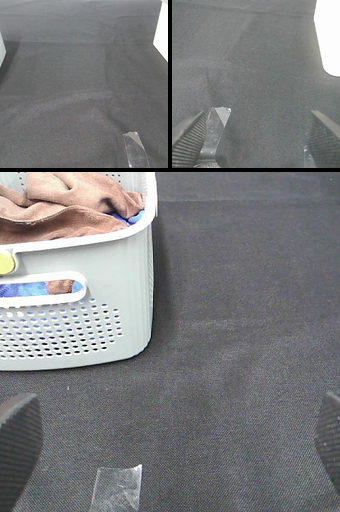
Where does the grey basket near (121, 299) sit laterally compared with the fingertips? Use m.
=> 0.056 metres left
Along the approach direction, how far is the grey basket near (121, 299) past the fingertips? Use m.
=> 0.239 metres
